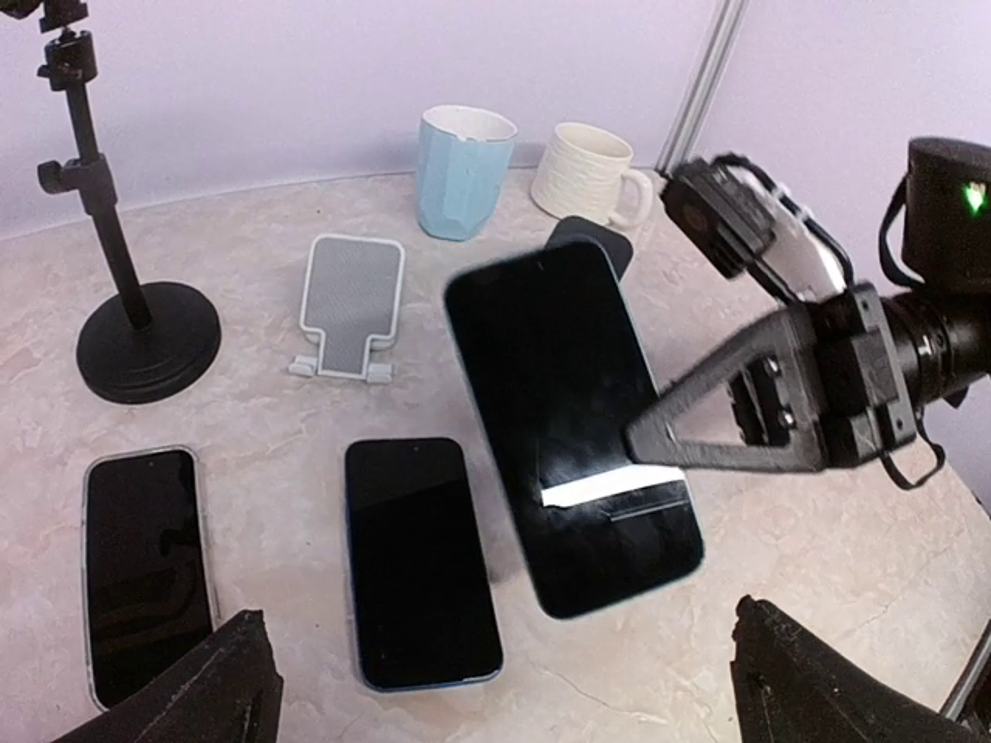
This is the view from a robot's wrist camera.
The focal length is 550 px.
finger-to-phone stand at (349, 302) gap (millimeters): 295
